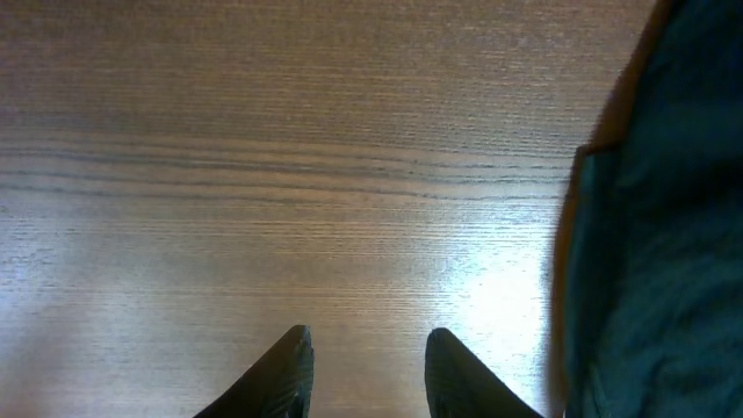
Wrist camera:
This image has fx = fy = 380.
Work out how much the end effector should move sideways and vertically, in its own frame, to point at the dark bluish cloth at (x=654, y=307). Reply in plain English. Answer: To center the dark bluish cloth at (x=654, y=307) on the tool axis, the gripper moves 0.161 meters to the right and 0.068 meters down.
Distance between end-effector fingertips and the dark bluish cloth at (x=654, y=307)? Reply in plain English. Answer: From the end effector fingertips to the dark bluish cloth at (x=654, y=307) it is 0.201 meters.
